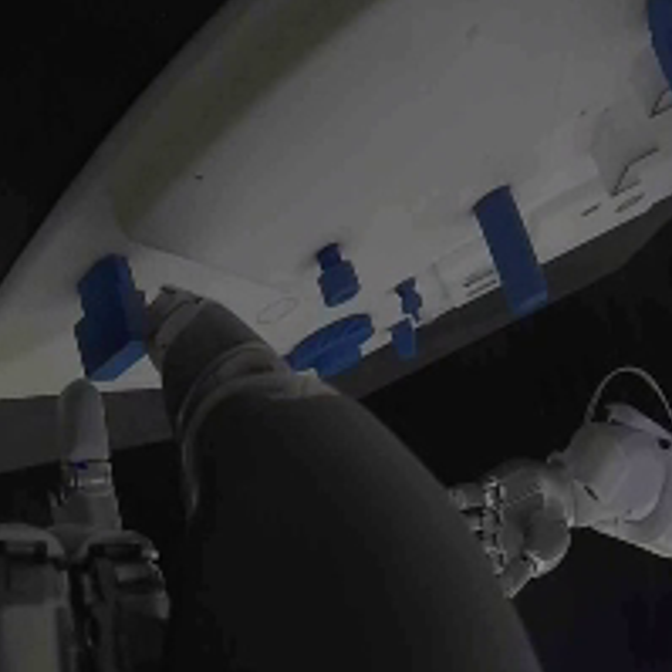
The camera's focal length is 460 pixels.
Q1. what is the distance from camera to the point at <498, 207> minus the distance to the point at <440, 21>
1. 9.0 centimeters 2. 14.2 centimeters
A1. 1. 9.0 centimeters

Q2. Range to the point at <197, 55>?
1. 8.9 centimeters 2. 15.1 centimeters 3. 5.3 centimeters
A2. 1. 8.9 centimeters

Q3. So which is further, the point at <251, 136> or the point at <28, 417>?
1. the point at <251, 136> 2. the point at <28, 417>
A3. 2. the point at <28, 417>

